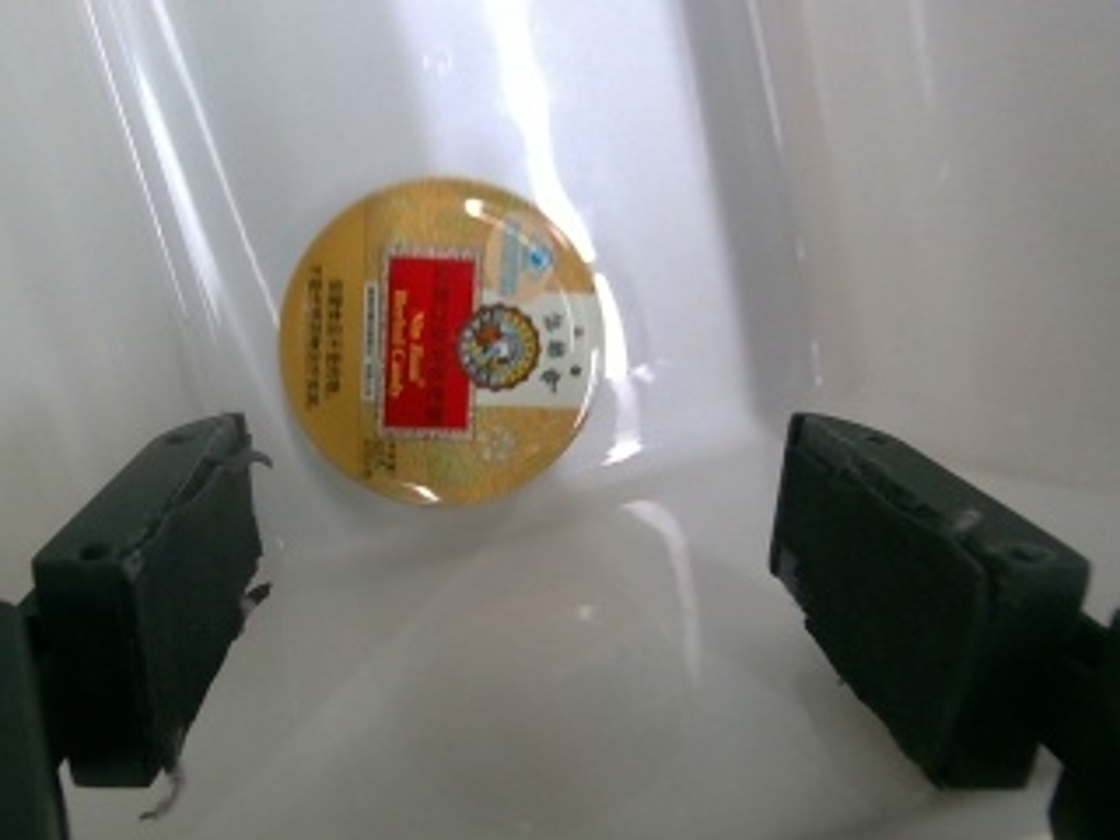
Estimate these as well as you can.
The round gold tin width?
2.6 inches
